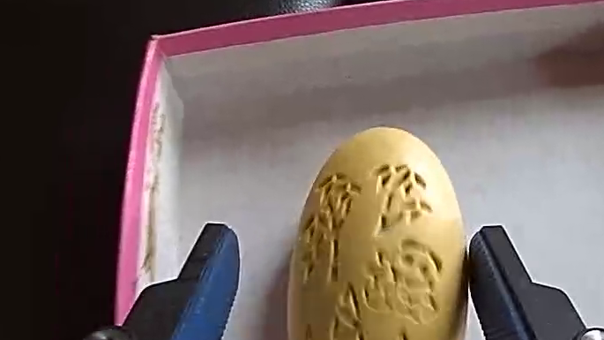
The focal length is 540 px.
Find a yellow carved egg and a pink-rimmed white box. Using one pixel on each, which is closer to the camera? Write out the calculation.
Yellow carved egg: at (377, 255), depth ≈ 10.6 cm
Pink-rimmed white box: at (602, 119), depth ≈ 16.4 cm
Comparison: 10.6 < 16.4
Closer to the camera: yellow carved egg
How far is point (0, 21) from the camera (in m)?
0.221
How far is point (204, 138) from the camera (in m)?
0.167
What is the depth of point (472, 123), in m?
0.167
